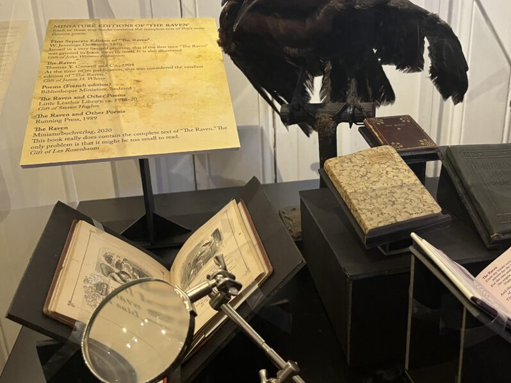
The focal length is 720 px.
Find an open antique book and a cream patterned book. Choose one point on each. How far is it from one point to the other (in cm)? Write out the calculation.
Open antique book: pixel (130, 262), depth ~ 43.8 cm
Cream patterned book: pixel (381, 192), depth ~ 45.3 cm
Offset in the image plane ~ 16.1 cm
Depth offset = 45.3 - 43.8 = 1.5 cm
Distance = sqrt(offset in the image plane**2 + depth offset**2) = sqrt(16.1**2 + 1.5**2) = 16.2 cm
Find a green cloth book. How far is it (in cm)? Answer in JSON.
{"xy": [502, 193], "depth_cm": 46.8}
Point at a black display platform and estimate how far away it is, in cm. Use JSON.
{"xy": [222, 335], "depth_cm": 37.5}
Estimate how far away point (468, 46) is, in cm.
69.6
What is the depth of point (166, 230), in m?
0.557
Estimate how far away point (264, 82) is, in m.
0.637
